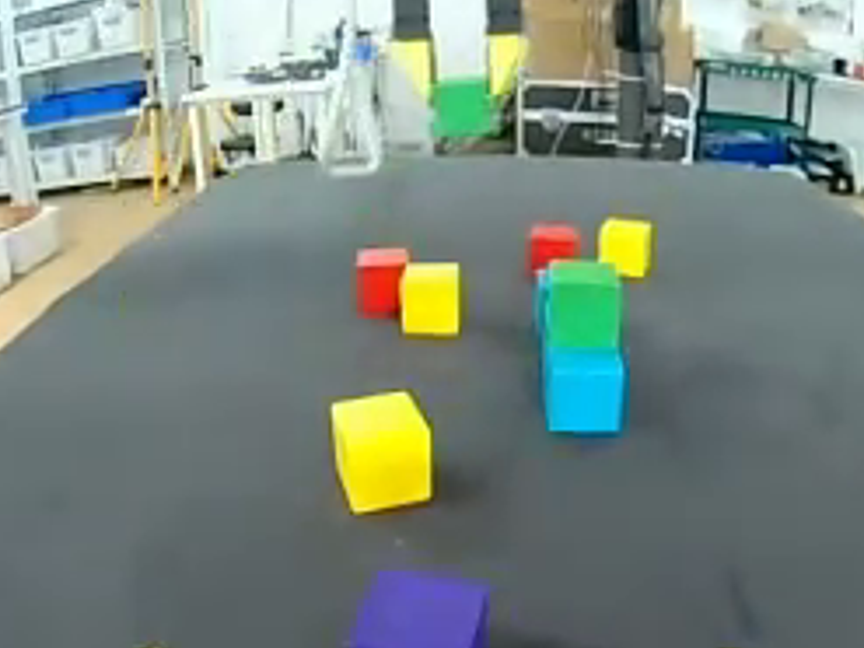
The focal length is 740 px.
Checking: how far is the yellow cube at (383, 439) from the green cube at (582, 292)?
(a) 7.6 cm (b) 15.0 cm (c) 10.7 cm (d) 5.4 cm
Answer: c
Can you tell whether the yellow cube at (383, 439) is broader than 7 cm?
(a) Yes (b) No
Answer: b
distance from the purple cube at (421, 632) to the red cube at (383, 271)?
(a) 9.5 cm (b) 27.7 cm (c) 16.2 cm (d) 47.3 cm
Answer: b
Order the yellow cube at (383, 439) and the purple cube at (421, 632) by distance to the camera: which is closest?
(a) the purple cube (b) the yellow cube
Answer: a
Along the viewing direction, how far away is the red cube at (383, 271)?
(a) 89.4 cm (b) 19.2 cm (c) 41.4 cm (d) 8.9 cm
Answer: c
